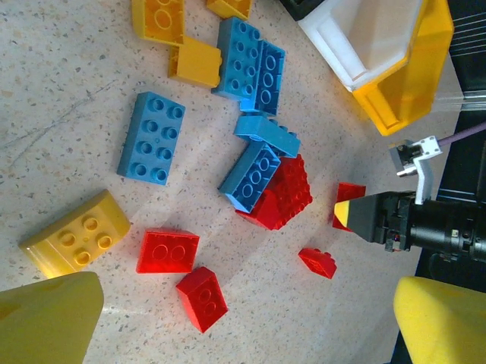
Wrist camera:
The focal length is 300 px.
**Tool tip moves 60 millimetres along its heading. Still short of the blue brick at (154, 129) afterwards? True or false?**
True.

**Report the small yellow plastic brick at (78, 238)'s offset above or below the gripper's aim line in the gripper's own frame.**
Down by 47 millimetres.

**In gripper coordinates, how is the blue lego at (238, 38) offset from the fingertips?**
Left by 9 millimetres, then up by 68 millimetres, then forward by 213 millimetres.

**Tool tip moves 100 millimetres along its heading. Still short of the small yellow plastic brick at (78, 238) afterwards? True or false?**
False.

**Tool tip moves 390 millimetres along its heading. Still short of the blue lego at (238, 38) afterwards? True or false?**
False.

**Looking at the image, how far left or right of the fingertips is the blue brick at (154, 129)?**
Left by 67 millimetres.

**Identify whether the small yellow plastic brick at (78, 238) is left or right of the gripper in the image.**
Left.

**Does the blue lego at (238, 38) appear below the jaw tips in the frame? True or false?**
False.

